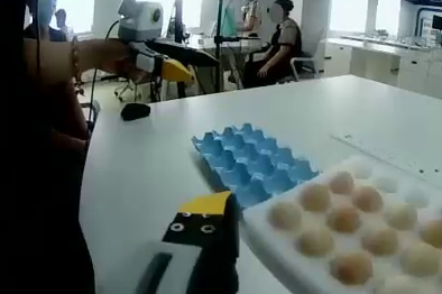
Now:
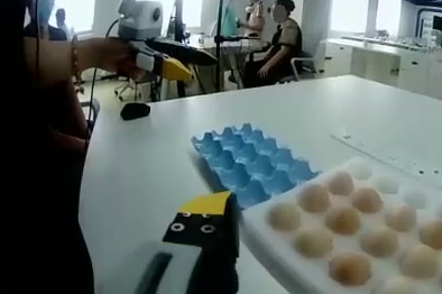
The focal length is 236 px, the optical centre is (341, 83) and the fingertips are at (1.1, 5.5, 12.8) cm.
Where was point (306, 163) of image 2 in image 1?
[307, 162]
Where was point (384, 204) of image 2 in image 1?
[384, 203]
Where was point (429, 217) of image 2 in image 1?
[429, 215]
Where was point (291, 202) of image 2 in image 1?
[292, 201]
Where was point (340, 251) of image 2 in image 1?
[341, 250]
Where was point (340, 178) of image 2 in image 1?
[341, 178]
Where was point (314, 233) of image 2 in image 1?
[315, 232]
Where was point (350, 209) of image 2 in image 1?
[351, 208]
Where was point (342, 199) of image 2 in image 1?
[343, 198]
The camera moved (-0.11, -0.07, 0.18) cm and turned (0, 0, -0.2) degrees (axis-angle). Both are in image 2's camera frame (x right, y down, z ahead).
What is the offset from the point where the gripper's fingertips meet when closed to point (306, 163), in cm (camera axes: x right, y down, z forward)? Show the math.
Same point in image 1: (307, 162)
Lens distortion: small
Corrected for the turn = (307, 162) rotated by (0, 0, 0.2) degrees = (307, 162)
Shift in x = 307 - 306 = 1 px, too small to triangulate
Depth ≈ 37.6 cm
Right of the camera ≈ -5.8 cm
Down from the camera ≈ 13.3 cm
From the fingertips = (right, down, depth) - fingertips = (-5.8, 13.3, 37.6) - (1.1, 5.5, 12.8) = (-6.9, 7.8, 24.8) cm
Between the fingers? no
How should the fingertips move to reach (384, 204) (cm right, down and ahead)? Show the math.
Same point in image 1: (384, 203)
Lens distortion: too large to triangulate
Depth ≈ 28.3 cm
Right of the camera ≈ 5.7 cm
Down from the camera ≈ 16.3 cm
From the fingertips = (right, down, depth) - fingertips = (5.7, 16.3, 28.3) - (1.1, 5.5, 12.8) = (4.6, 10.8, 15.5) cm
Between the fingers? no
